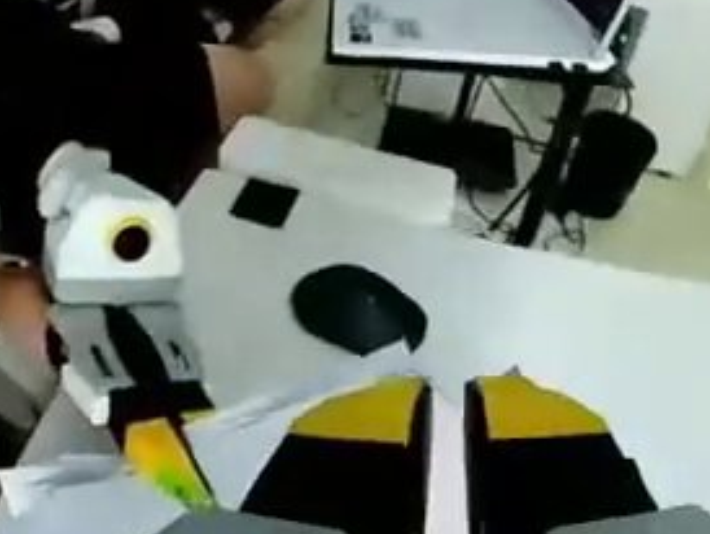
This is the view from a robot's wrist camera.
Find out if the spot at pixel [478, 174] is farther than 100 centimetres from the camera
Write 1 for yes and 0 for no. Answer: 1
Estimate the camera's range to the spot at pixel [441, 421]. Answer: 36.3 centimetres.
So how far away from us is the spot at pixel [76, 307] in this picture? Answer: 27.2 centimetres.
Give me the depth of the spot at pixel [68, 11]. Answer: 112.1 centimetres.
How far is it from the spot at pixel [602, 327] over to the spot at pixel [441, 421]? Answer: 16.7 centimetres.
I need to know: is the spot at pixel [700, 34] nearer the camera than the spot at pixel [602, 327] is? Write 1 for yes and 0 for no. Answer: 0
Please report the distance between the lens and the spot at pixel [213, 224]. Answer: 46.2 centimetres.
